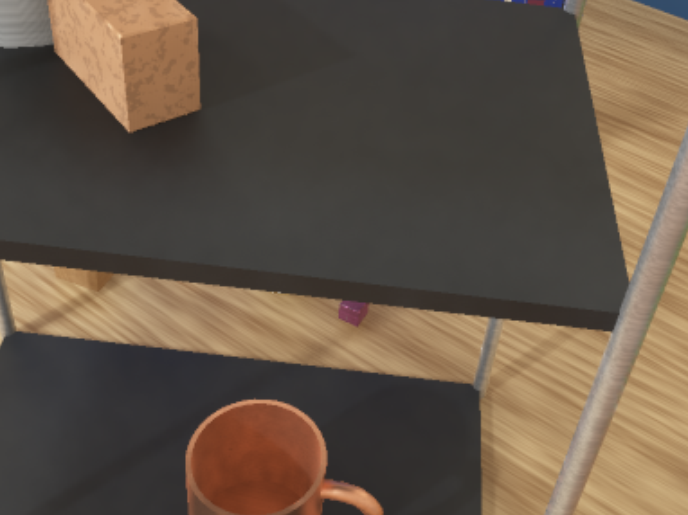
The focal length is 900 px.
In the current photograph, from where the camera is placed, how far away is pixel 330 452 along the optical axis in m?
0.61

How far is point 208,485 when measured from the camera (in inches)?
22.07

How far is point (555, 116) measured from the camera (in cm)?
37.4

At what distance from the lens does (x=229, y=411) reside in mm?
531

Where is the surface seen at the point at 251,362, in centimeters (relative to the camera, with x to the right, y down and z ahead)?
(-6.5, 7.4, 65.9)

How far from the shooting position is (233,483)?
0.58 meters

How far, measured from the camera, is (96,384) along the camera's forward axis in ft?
2.09

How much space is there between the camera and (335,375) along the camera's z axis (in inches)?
25.81

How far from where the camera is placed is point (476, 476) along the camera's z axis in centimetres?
60.3

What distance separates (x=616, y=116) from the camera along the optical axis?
94.0 centimetres
